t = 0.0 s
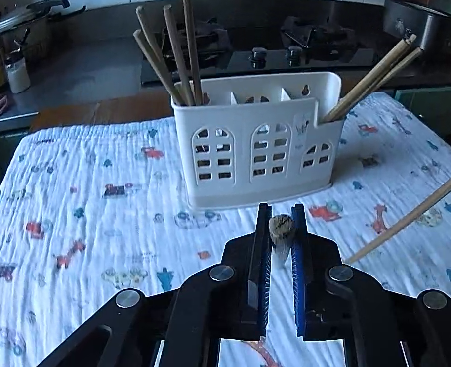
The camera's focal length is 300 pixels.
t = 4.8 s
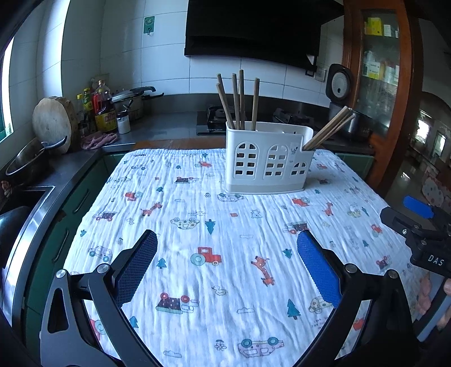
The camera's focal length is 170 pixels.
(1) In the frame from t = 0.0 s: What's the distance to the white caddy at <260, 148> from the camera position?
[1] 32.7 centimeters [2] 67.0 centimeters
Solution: 1
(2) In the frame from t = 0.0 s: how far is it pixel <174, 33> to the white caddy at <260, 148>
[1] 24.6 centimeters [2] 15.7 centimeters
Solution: 2
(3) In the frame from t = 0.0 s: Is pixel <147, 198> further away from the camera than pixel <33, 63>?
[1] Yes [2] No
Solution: 2
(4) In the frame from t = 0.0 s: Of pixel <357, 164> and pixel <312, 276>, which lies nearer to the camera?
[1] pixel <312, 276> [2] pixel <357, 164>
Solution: 1
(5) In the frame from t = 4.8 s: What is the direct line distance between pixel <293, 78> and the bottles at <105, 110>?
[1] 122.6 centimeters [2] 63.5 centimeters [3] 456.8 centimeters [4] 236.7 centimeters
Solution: 1
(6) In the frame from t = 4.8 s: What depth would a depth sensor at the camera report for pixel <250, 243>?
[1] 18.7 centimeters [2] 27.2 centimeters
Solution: 2
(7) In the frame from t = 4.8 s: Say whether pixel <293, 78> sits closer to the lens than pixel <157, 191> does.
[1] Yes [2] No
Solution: 2
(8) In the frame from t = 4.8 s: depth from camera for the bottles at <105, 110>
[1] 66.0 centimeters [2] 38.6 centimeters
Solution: 1
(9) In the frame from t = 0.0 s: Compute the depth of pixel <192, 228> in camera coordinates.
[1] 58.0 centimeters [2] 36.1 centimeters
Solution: 2
